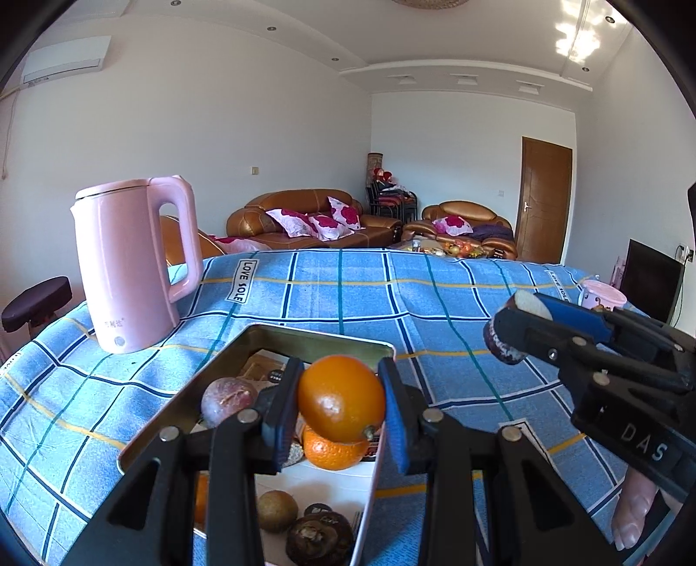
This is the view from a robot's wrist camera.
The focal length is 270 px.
Estimate the distance from the camera to pixel (342, 176). Roughly is fine. Roughly 371 centimetres.
Which lies at a shorter distance from the camera: pixel (190, 193) or pixel (291, 245)? Pixel (190, 193) is closest.
Is pixel (398, 221) less than 200 centimetres from the camera? (Y/N) N
Which of the two, pixel (464, 399) or pixel (367, 74), is further from the camera? Farther: pixel (367, 74)
